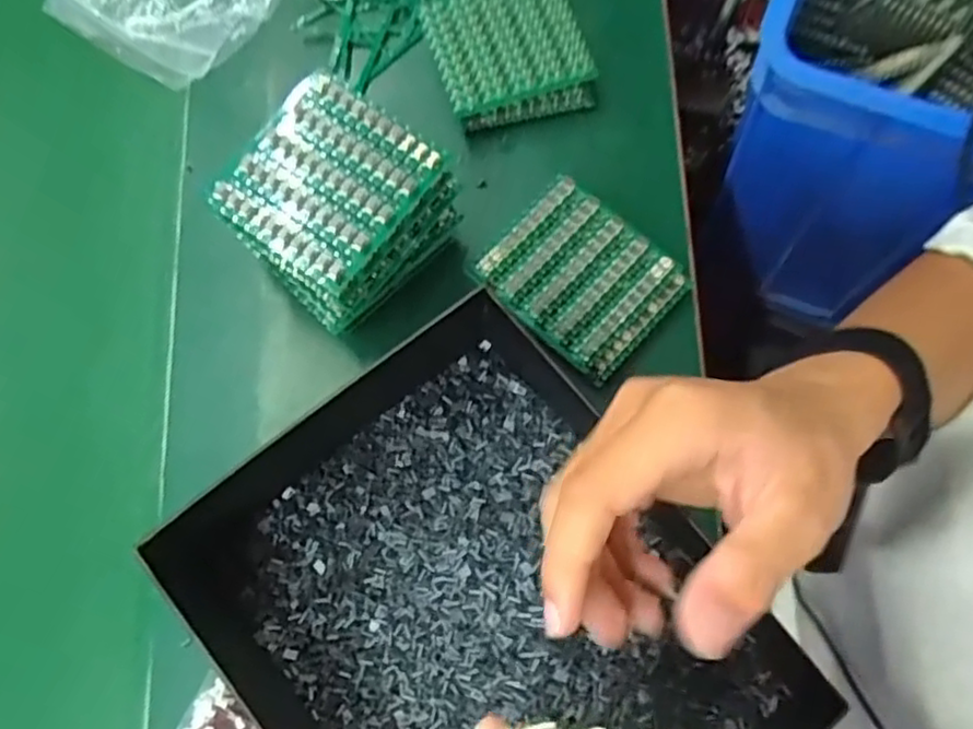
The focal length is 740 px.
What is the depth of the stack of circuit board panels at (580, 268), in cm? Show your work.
Opposite edges: (518, 220), (648, 337)
Actual size ≈ 9.6 cm
Size in pixels = sqrt((648 - 518)^2 + (337 - 220)^2) = 175 px
Depth = focal length * actual size / size in pixels = 740 * 9.6 / 175 = 40.6 cm
